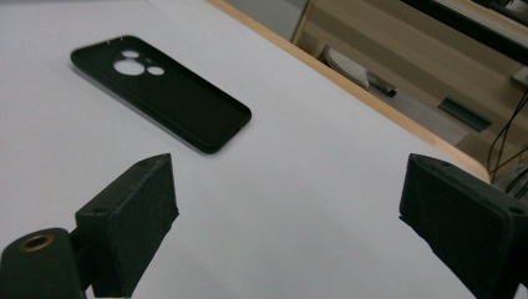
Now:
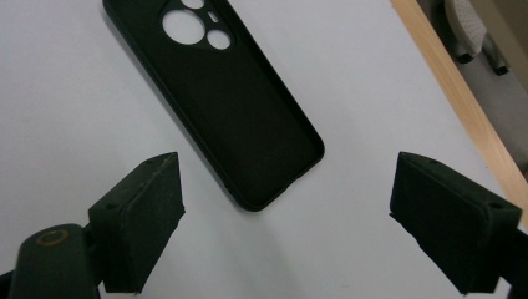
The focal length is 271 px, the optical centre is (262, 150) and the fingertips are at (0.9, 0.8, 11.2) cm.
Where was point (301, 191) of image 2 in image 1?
[243, 142]
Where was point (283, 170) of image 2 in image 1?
[225, 128]
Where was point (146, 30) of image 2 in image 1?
[104, 70]
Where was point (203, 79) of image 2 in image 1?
[152, 90]
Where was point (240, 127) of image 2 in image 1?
[187, 110]
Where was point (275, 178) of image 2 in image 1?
[222, 134]
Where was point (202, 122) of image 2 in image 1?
[159, 112]
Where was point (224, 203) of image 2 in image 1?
[191, 153]
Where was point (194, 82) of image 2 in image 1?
[146, 92]
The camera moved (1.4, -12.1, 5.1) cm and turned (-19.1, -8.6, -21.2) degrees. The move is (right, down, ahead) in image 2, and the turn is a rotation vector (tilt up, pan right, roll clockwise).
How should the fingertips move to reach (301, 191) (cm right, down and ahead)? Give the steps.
Match in image 1: (243, 142)
Lens distortion: small
Corrected for the turn = (243, 142) rotated by (19.1, 8.6, 21.2) degrees = (305, 50)
Shift in y = 50 - 191 = -141 px
Pixels from centre = 50 - 150 = -100 px
Depth = (focal length · move down - pixels from centre · move ahead) / shift = (271 · (-12.1) - (-100) · 5.1) / (-141) = (-3279.1 - (-510)) / (-141) = -2769.1 / (-141) = 19.6 cm
Right of the camera = (x - centre x) · depth / focal length = (301 - 262) · 19.6 / 271 = 2.8 cm
Down from the camera = (y - centre y) · depth / focal length = (191 - 150) · 19.6 / 271 = 3.0 cm
From the fingertips = (right, down, depth) - fingertips = (2.8, 3.0, 19.6) - (0.9, 0.8, 11.2) = (1.9, 2.2, 8.4) cm
Between the fingers? no
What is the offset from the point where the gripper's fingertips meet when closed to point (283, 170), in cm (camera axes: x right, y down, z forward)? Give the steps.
Match in image 1: (225, 128)
Lens distortion: small
Corrected for the turn = (225, 128) rotated by (19.1, 8.6, 21.2) degrees = (293, 28)
Shift in y = 28 - 170 = -142 px
Pixels from centre = 28 - 150 = -122 px
Depth = (focal length · move down - pixels from centre · move ahead) / shift = (271 · (-12.1) - (-122) · 5.1) / (-142) = (-3279.1 - (-622.2)) / (-142) = -2656.9 / (-142) = 18.7 cm
Right of the camera = (x - centre x) · depth / focal length = (283 - 262) · 18.7 / 271 = 1.4 cm
Down from the camera = (y - centre y) · depth / focal length = (170 - 150) · 18.7 / 271 = 1.4 cm
From the fingertips = (right, down, depth) - fingertips = (1.4, 1.4, 18.7) - (0.9, 0.8, 11.2) = (0.5, 0.6, 7.5) cm
Between the fingers? no
